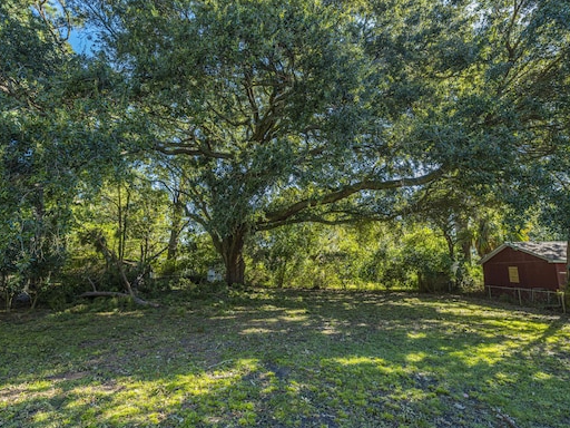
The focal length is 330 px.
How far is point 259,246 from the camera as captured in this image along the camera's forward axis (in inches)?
654

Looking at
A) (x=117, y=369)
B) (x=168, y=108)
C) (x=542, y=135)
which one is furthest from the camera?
(x=542, y=135)

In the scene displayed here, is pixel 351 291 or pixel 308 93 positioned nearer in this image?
pixel 308 93

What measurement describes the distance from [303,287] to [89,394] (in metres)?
14.9

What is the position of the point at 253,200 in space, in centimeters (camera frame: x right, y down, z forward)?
(-80, -34, 812)

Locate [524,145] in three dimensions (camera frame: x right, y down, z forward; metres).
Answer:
(6.08, -1.75, 8.77)

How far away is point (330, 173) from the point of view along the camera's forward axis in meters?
7.84

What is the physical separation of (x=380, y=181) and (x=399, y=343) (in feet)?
15.0

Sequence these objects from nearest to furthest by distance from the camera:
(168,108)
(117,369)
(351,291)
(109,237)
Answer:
(117,369) → (168,108) → (109,237) → (351,291)

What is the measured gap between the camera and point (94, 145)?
4870 mm

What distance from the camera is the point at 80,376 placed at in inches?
169

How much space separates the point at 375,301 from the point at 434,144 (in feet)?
24.0

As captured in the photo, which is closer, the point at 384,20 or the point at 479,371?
the point at 479,371

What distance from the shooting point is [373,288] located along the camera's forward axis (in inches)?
709

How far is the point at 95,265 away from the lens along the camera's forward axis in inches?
454

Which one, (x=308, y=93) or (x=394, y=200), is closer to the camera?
(x=308, y=93)

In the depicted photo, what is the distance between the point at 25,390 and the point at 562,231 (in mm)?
9223

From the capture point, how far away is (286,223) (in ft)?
43.3

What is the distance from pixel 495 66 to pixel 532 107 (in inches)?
47.9

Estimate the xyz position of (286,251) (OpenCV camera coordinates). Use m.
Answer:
(0.04, 1.91, 17.15)

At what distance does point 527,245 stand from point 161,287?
50.4ft

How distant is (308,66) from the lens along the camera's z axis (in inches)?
270

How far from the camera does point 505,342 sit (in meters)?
6.81
